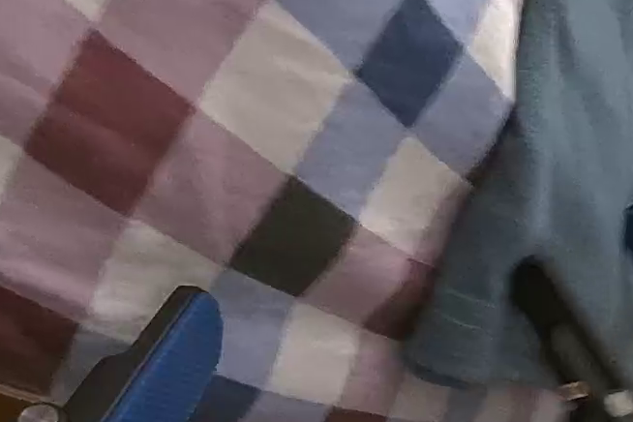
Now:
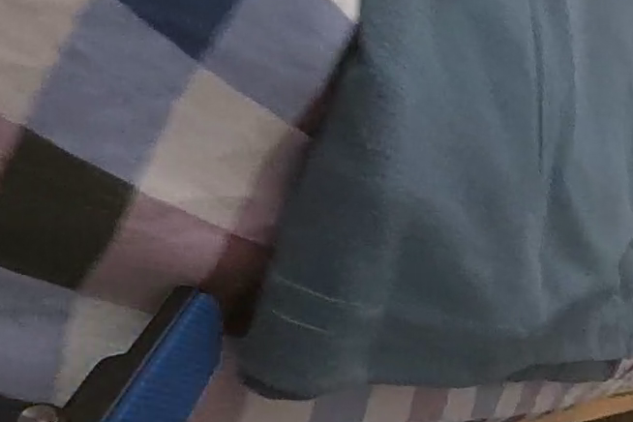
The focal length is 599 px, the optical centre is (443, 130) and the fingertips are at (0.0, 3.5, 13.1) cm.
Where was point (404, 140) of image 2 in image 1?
[543, 191]
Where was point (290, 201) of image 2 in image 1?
[454, 234]
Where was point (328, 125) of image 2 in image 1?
[488, 178]
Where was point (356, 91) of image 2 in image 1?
[512, 155]
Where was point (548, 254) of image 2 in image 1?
[630, 285]
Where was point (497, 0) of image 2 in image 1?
[604, 80]
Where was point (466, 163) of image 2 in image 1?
[578, 208]
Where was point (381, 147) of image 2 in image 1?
[530, 196]
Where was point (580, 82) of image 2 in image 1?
out of view
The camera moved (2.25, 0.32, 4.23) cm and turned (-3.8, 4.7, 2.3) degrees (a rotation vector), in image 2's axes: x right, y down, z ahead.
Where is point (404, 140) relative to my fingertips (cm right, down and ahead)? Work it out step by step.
Same point in image 1: (543, 191)
Lens distortion: small
Corrected for the turn = (543, 191) rotated by (3.8, -4.7, -2.3) degrees = (494, 148)
Disparity in x = 494 − 404 = 90 px
Pixels from centre = 494 − 443 = 51 px
Depth = (focal length × move right − pixels from centre × move ahead) ÷ disparity = (599 × 2.25 − 51 × 4.23) ÷ 90 = (1347.75 − 215.73) ÷ 90 = 1132.02 ÷ 90 = 12.6 cm
Right of the camera = (x − centre x) × depth ÷ focal length = (404 − 443) × 12.6 ÷ 599 = -0.8 cm
Down from the camera = (y − centre y) × depth ÷ focal length = (140 − 130) × 12.6 ÷ 599 = 0.2 cm
Offset = (right, down, depth) − fingertips = (-0.8, 0.2, 12.6) − (0.0, 3.5, 13.1) = (-0.8, -3.3, -0.5) cm
If I closed now, would that point be between the fingertips? no
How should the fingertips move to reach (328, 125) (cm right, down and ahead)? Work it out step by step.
Same point in image 1: (488, 178)
Lens distortion: small
Corrected for the turn = (488, 178) rotated by (3.8, -4.7, -2.3) degrees = (440, 137)
Disparity in x = 440 − 328 = 112 px
Pixels from centre = 440 − 443 = -3 px
Depth = (focal length × move right − pixels from centre × move ahead) ÷ disparity = (599 × 2.25 − (-3) × 4.23) ÷ 112 = (1347.75 − (-12.69)) ÷ 112 = 1360.44 ÷ 112 = 12.1 cm
Right of the camera = (x − centre x) × depth ÷ focal length = (328 − 443) × 12.1 ÷ 599 = -2.3 cm
Down from the camera = (y − centre y) × depth ÷ focal length = (125 − 130) × 12.1 ÷ 599 = -0.1 cm
Offset = (right, down, depth) − fingertips = (-2.3, -0.1, 12.1) − (0.0, 3.5, 13.1) = (-2.3, -3.6, -1.0) cm
If I closed now, would that point be between the fingertips? no
